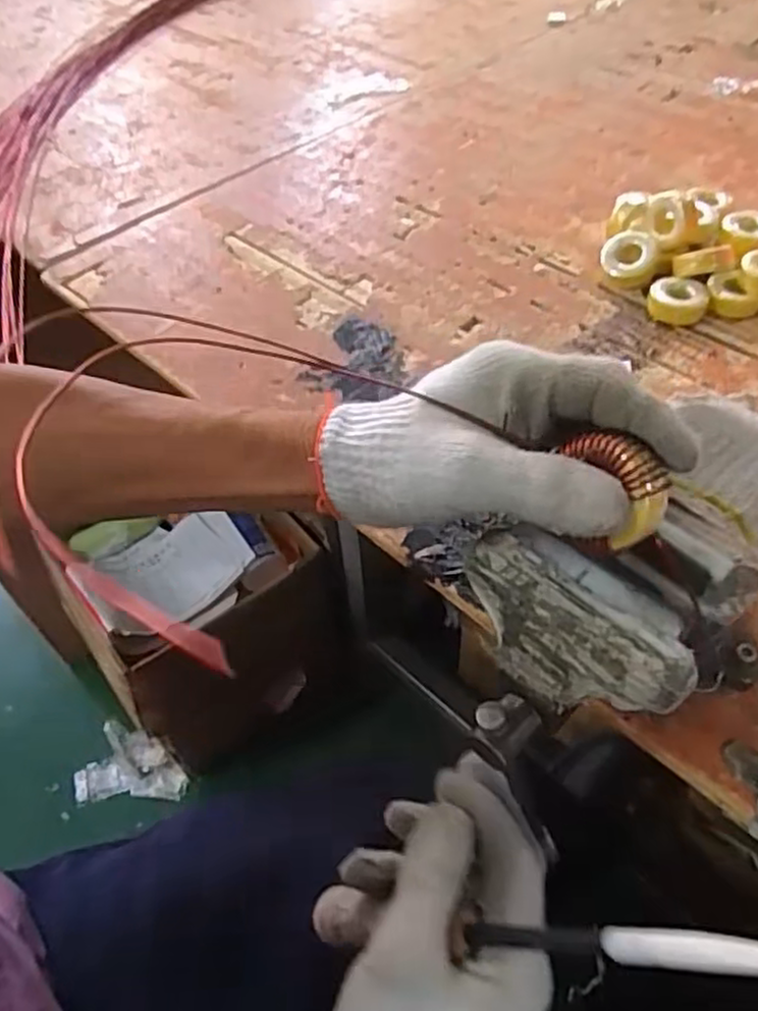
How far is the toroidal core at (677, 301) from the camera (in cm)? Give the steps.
Edge pixels: (645, 301), (709, 301)
Actual span ≈ 5.5 cm
Span in pixels = 709 - 645 = 64 px
Focal length ≈ 730 px
Distance from the camera = focal length · actual span / span in pixels = 730 · 5.5 / 64 = 62.7 cm
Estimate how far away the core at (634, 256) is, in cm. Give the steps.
Edge pixels: (599, 260), (661, 260)
Actual span ≈ 5.5 cm
Span in pixels = 661 - 599 = 62 px
Distance from the camera = focal length · actual span / span in pixels = 730 · 5.5 / 62 = 64.8 cm
